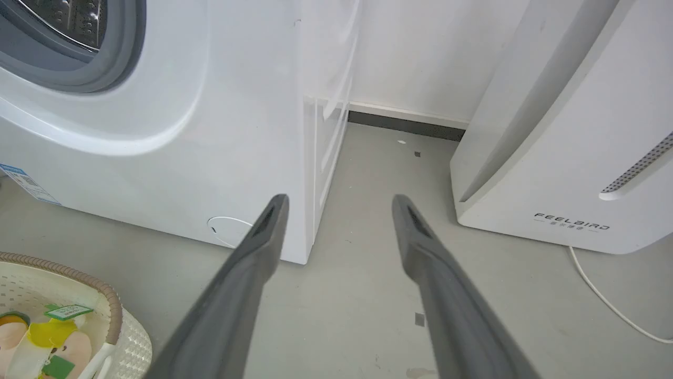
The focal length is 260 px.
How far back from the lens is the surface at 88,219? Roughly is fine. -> about 535 mm
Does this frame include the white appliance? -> yes
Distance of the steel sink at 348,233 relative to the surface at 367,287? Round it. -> I can't see the steel sink here.
